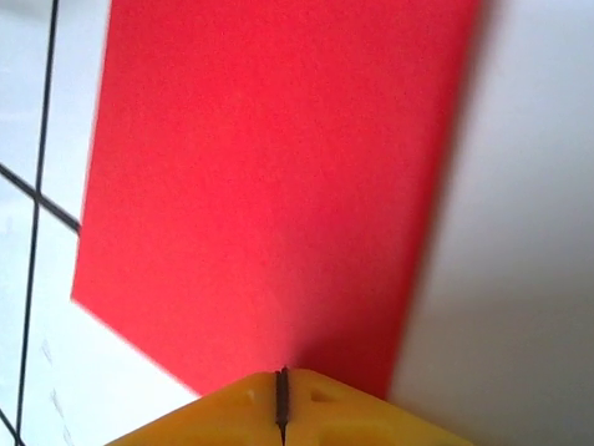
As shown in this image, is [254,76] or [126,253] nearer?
[254,76]

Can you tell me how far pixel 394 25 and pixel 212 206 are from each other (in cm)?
5.1

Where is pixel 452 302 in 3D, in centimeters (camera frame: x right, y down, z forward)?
(2.4, 1.2, 7.6)

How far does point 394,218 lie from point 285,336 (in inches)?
1.32

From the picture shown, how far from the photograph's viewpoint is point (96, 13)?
0.126 m

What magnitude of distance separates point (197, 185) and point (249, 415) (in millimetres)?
52

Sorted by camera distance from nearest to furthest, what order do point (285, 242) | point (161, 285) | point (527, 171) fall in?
1. point (527, 171)
2. point (285, 242)
3. point (161, 285)

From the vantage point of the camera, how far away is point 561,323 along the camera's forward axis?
2.65 inches

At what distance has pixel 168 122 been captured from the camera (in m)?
0.112

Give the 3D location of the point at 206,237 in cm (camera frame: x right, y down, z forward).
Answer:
(-2.0, 0.3, 10.8)

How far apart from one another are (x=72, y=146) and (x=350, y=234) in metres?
0.096

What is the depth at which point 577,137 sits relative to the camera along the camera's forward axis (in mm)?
64

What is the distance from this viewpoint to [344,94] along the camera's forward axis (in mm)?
84

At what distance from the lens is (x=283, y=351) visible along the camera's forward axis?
0.098 m

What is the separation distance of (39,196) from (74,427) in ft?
0.250

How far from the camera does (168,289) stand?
4.65 inches

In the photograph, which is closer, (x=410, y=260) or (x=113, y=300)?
(x=410, y=260)

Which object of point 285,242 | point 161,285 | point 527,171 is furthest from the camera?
point 161,285

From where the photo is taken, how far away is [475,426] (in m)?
0.076

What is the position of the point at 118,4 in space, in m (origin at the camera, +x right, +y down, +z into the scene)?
(-0.045, -0.055, 0.120)

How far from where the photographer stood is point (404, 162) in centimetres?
7.9

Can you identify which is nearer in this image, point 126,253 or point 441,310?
point 441,310
